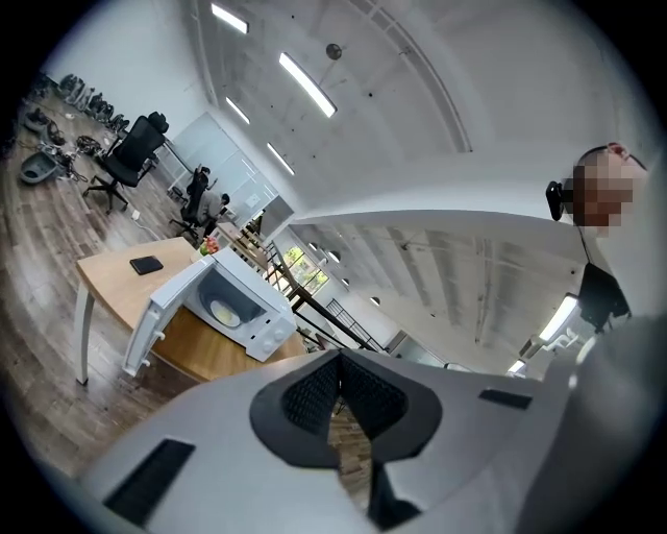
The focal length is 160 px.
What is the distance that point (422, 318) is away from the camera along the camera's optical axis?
549.5 centimetres

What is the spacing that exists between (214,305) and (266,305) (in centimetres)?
24.6

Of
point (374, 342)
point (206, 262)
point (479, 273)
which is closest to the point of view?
point (206, 262)

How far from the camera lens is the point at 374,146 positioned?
241.6 centimetres

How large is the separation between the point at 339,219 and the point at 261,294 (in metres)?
2.198

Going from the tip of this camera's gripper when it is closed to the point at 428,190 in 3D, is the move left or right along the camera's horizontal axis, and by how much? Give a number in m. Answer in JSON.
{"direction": "right", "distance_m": 0.889}

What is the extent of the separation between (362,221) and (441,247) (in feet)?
7.161

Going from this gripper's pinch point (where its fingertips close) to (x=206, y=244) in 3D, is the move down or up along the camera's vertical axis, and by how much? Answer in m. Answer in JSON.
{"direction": "up", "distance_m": 0.194}

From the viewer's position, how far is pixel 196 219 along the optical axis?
202.6cm

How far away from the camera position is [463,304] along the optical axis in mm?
3545

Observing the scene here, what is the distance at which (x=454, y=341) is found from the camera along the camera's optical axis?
461.0 centimetres

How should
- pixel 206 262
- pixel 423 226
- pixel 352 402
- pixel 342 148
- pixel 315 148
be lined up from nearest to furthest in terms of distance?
pixel 352 402, pixel 206 262, pixel 423 226, pixel 342 148, pixel 315 148

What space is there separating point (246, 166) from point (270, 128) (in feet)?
4.635

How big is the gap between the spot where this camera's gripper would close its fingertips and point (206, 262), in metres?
0.502

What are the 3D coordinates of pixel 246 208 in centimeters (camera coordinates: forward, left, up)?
(459.6, 292.3, 203.1)

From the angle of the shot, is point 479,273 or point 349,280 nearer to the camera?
point 479,273

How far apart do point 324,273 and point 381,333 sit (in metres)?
3.544

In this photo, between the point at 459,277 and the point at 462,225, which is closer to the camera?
the point at 462,225

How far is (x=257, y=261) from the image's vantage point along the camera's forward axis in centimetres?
223.3

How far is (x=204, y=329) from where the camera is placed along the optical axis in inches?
19.41

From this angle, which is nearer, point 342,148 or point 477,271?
point 477,271

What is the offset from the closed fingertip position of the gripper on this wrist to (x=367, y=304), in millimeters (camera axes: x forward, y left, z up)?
(6619, -1391, -1453)

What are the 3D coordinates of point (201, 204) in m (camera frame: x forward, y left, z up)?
(2.006, 2.176, 1.056)

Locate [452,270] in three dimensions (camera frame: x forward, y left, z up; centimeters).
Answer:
(315.8, -271.5, -2.2)

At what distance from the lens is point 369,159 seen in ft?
8.958

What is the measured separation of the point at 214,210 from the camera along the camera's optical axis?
2187mm

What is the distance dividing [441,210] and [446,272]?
3180 millimetres
